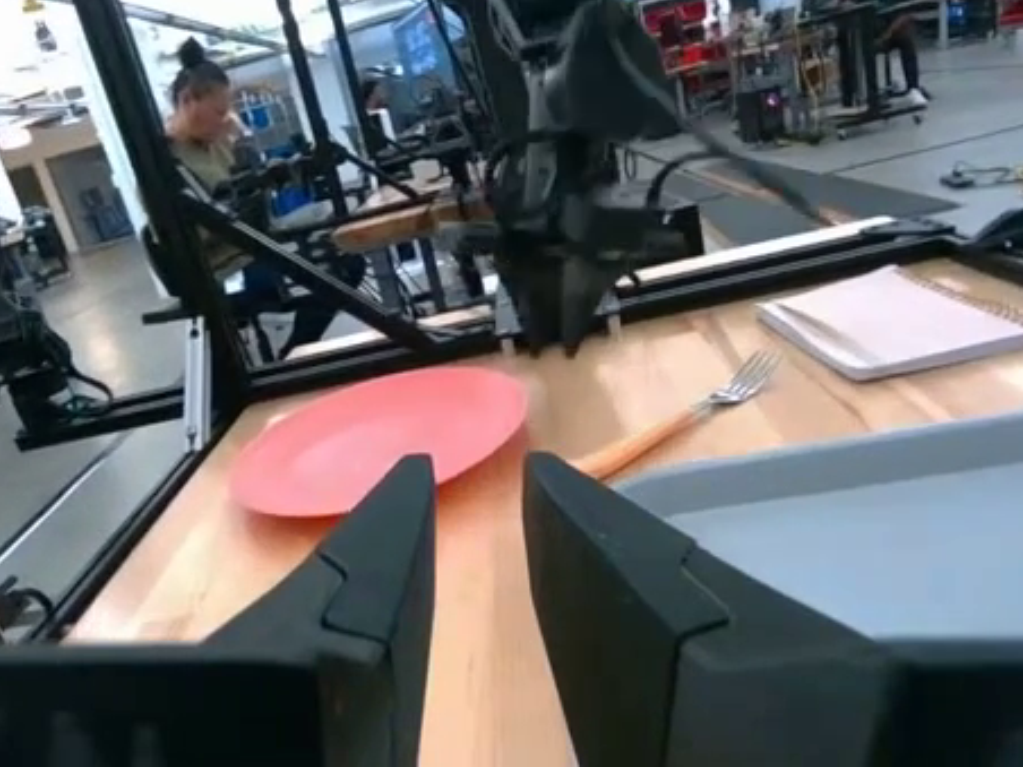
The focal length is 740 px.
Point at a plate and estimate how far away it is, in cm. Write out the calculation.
Position in the image: (444, 412)
Edge pixels: (231, 485), (526, 395)
Size in the image = √((526 - 231)² + (485 - 395)²) = 308 px
Actual size ≈ 24.8 cm
Distance from the camera = focal length · actual size / size in the image = 740 · 24.8 / 308 = 59.6 cm
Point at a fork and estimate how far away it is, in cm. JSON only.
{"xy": [750, 374], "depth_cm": 56.1}
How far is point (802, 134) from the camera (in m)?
4.948
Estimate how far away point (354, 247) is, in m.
2.250
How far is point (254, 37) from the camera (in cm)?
466.6
